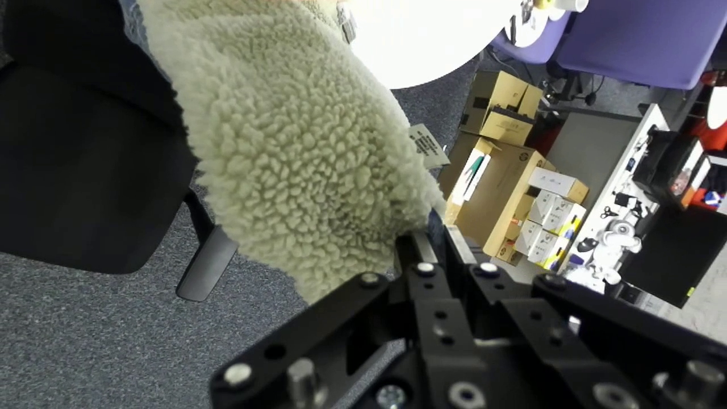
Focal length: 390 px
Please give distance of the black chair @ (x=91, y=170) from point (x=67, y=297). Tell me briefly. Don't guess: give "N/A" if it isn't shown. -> Looks like 0.76 m.
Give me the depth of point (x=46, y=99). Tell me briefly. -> 0.84 m or so.
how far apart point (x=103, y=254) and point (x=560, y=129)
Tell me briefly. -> Around 2.51 m.
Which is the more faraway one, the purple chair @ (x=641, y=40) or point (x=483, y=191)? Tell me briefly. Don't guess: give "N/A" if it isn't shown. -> point (x=483, y=191)
